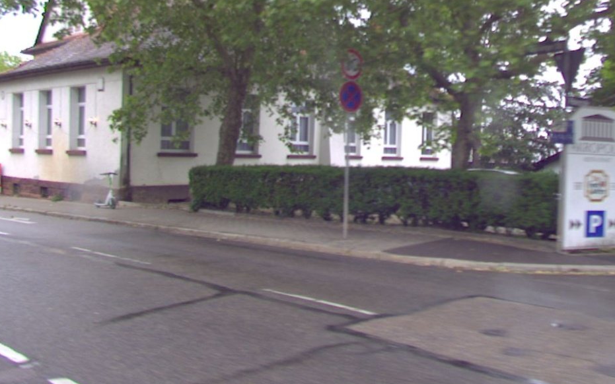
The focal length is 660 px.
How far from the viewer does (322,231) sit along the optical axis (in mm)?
15034

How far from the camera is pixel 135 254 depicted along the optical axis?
1213 cm

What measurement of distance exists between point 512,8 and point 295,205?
26.8 ft

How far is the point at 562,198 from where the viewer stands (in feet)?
35.5

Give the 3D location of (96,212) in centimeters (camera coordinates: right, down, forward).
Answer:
(-675, 61, 2268)

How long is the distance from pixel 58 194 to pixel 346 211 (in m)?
16.4

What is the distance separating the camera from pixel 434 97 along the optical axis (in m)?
14.4

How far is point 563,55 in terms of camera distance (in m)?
10.8

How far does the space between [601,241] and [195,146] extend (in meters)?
17.6

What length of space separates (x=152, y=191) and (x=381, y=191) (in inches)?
505

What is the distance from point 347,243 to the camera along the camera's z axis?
41.7ft

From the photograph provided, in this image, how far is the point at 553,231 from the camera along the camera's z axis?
37.1 ft

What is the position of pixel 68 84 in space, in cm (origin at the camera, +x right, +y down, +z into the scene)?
(-914, -411, 2685)

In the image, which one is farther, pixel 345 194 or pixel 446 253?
pixel 345 194

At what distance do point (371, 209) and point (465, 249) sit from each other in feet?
10.9

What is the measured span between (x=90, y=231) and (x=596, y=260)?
463 inches

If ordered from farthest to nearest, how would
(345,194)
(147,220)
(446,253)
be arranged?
(147,220)
(345,194)
(446,253)

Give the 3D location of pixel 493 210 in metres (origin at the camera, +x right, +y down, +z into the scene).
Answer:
(3.48, 0.34, 11.99)

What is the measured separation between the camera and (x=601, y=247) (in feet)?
36.5

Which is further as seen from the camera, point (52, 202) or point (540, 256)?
point (52, 202)

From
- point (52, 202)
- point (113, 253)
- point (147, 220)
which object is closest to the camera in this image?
point (113, 253)

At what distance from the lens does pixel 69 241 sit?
568 inches

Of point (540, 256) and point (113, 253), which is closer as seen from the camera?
point (540, 256)
